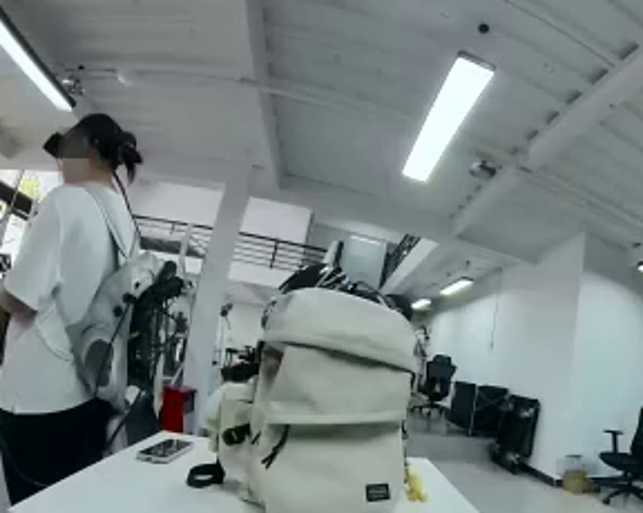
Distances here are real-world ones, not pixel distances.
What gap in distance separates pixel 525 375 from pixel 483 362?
3.259 ft

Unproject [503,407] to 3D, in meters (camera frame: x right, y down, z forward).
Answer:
(2.035, 1.722, 3.252)

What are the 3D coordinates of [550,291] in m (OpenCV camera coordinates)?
(2.568, 0.272, 3.292)

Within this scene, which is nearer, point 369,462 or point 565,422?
point 369,462

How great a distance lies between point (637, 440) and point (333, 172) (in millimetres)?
4301

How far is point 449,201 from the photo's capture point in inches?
142.62

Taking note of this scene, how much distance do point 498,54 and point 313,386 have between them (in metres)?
2.13

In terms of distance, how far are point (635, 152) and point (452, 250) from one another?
265.8 cm

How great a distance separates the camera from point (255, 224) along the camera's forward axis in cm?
522.5

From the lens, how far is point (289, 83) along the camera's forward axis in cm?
259.4

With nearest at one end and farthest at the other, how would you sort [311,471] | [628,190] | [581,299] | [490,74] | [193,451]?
[311,471]
[193,451]
[490,74]
[628,190]
[581,299]

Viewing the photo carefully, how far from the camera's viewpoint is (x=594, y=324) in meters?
2.70

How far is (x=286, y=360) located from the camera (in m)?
0.56

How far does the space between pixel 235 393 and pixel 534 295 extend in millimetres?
3977

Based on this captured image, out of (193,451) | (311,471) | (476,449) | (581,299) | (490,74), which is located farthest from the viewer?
(476,449)

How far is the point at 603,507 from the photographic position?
63.22 inches

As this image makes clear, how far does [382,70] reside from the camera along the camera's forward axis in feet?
7.54

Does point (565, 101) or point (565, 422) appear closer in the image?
point (565, 101)

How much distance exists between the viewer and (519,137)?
233.6 cm

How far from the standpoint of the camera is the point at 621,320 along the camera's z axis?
106.80 inches

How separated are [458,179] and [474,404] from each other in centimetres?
258.5

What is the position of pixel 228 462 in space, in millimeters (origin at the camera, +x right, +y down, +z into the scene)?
(-197, 355, 581)

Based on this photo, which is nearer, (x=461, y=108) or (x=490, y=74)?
(x=490, y=74)
